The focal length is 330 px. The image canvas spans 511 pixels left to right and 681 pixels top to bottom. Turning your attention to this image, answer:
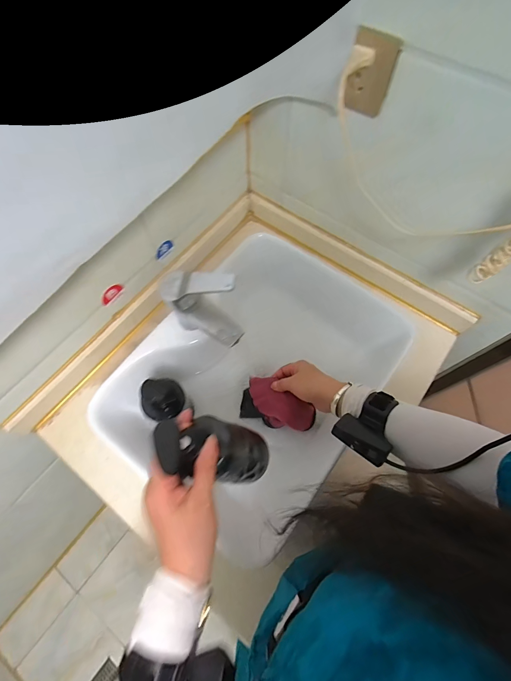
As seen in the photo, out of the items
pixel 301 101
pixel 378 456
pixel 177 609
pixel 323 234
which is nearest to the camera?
pixel 177 609

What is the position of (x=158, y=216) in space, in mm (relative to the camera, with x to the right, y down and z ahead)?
(-175, -224, 592)

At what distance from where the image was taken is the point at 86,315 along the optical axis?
1.925ft

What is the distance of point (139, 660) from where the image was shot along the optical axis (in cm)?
26.6

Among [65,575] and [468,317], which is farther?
[65,575]

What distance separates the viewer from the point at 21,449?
78.7cm

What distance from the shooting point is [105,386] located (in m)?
0.531

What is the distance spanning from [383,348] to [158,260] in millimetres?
462

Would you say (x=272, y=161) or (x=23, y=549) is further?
(x=23, y=549)

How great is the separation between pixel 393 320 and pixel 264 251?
0.892 feet

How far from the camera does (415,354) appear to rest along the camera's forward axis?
68.2 cm

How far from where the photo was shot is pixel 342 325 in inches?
24.65

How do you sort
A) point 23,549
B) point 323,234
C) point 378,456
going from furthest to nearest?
point 23,549
point 323,234
point 378,456

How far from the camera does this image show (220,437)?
363 millimetres

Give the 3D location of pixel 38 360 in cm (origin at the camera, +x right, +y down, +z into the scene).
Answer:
(-36.9, 3.5, 55.8)

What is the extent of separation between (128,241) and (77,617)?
136.0cm

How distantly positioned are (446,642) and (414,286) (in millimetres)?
630

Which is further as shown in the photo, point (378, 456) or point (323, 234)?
point (323, 234)

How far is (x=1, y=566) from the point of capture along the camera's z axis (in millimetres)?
1022

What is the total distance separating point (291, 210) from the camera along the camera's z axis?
76.4 centimetres

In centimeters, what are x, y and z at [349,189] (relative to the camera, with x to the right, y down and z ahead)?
(18.0, -28.9, 62.7)

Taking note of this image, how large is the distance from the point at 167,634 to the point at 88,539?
122.9 cm

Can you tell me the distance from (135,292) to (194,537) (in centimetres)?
48.5
